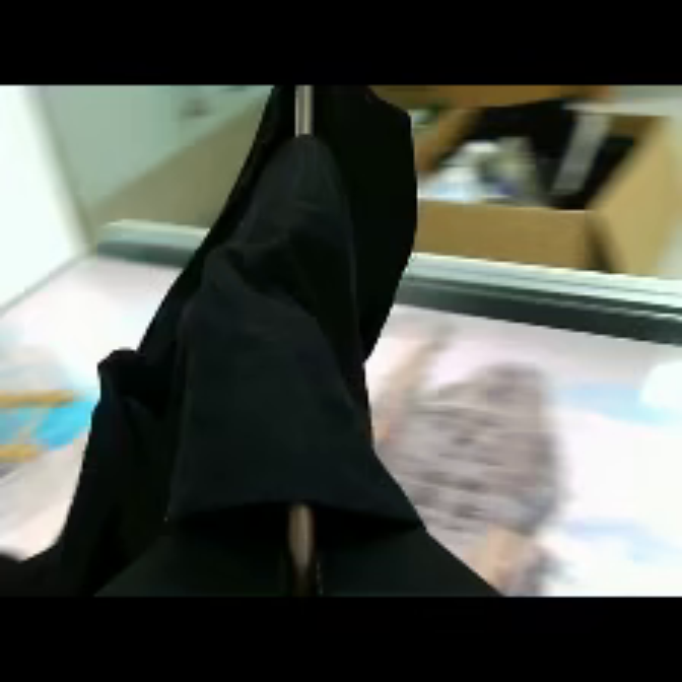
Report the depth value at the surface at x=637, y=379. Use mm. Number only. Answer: 838
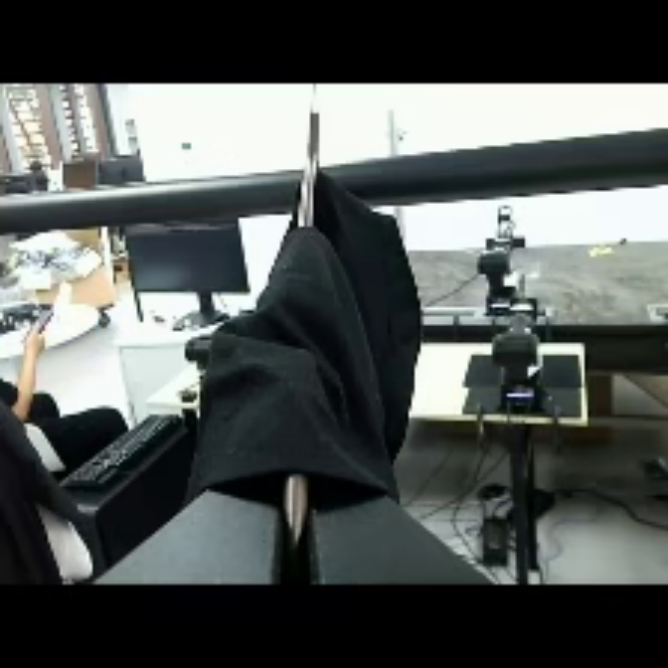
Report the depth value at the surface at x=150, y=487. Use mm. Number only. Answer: 2293
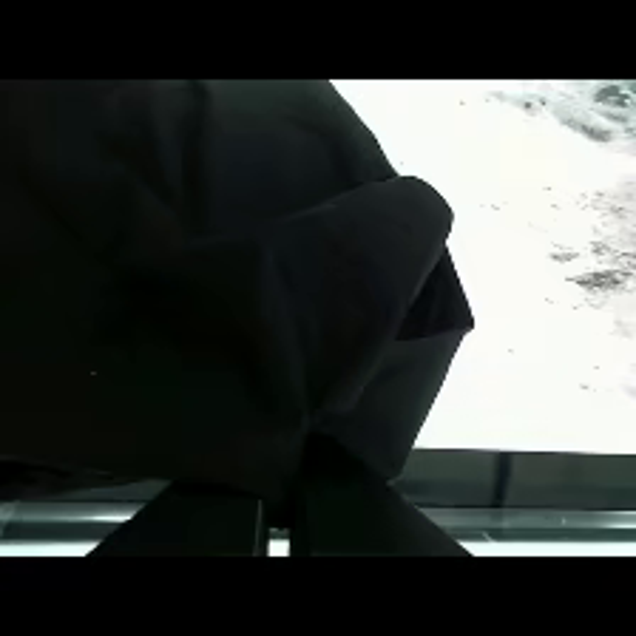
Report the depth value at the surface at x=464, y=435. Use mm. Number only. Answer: 454
